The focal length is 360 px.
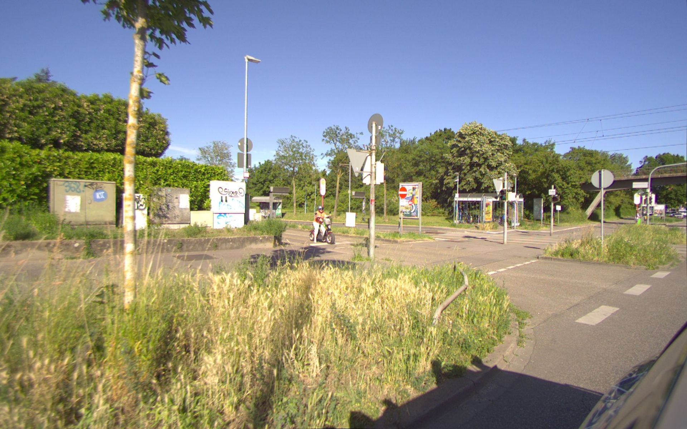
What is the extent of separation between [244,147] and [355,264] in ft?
25.8

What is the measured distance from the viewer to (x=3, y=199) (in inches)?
339

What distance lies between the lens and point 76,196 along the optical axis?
368 inches

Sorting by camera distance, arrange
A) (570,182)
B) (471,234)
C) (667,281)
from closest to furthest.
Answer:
(667,281) < (471,234) < (570,182)

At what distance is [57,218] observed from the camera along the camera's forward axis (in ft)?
28.5

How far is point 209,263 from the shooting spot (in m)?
8.11

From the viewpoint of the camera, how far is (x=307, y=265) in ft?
28.1

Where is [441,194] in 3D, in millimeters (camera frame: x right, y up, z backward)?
(12620, 1897, -43675)

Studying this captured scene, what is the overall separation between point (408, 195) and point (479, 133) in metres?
23.9

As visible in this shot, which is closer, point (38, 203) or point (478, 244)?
point (38, 203)

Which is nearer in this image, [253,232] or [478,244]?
[253,232]

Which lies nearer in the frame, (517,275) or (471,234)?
(517,275)

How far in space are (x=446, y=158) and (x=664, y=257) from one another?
3678cm

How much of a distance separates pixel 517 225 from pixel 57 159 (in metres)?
31.1

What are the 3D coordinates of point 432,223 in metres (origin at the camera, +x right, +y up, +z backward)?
(8.35, -1.10, -31.77)

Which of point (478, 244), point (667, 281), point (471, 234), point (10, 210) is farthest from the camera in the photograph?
point (471, 234)

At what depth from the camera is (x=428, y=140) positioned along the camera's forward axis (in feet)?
152

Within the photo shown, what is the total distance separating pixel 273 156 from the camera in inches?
1755

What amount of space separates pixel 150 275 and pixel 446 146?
43642 millimetres

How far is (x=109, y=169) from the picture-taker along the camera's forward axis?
33.3 ft

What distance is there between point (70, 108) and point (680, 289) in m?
15.7

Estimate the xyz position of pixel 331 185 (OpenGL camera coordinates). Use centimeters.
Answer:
(-153, 486, -7143)

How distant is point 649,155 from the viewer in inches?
2640
